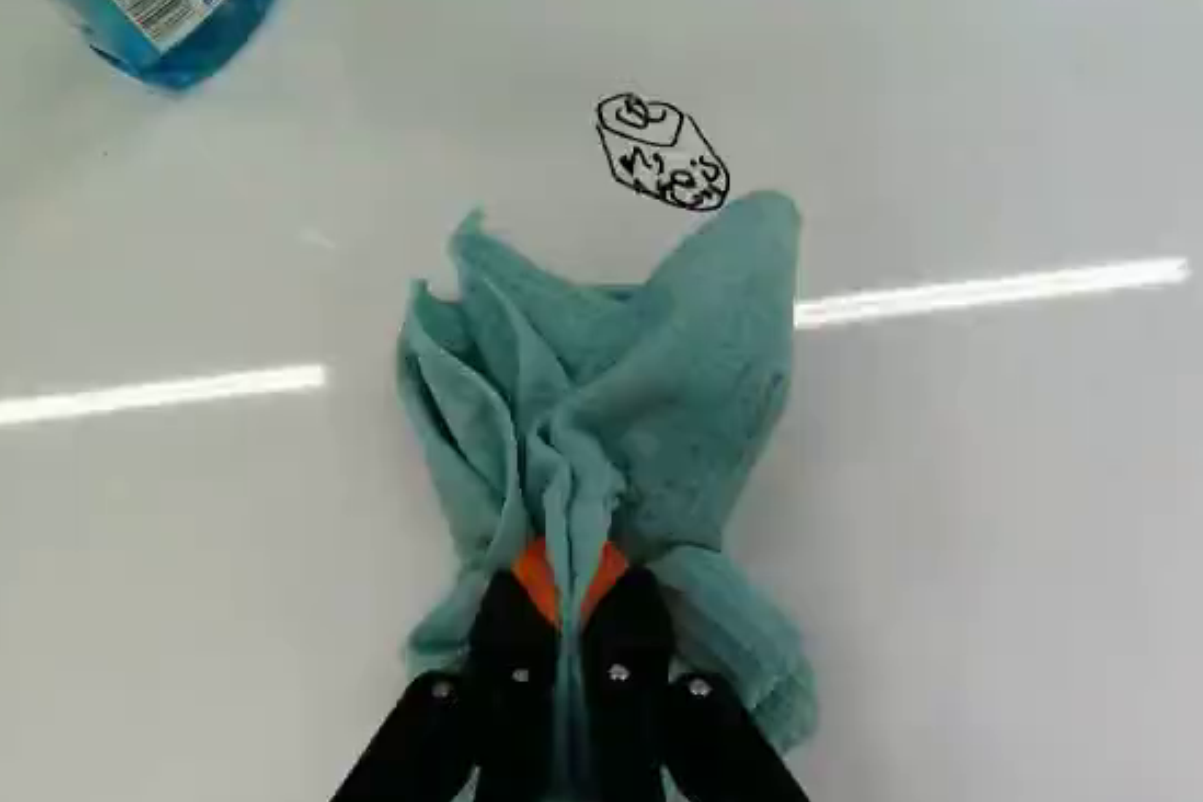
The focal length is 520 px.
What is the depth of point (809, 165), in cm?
23.7
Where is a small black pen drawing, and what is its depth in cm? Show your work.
Position in the image: (660, 154)
Opposite edges: (597, 126), (728, 177)
Size in pixels = sqrt((728 - 597)**2 + (177 - 126)**2) = 141 px
True size ~ 6.7 cm
Depth = focal length * true size / size in pixels = 520 * 6.7 / 141 = 24.7 cm
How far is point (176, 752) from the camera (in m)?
0.22
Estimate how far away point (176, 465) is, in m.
0.24
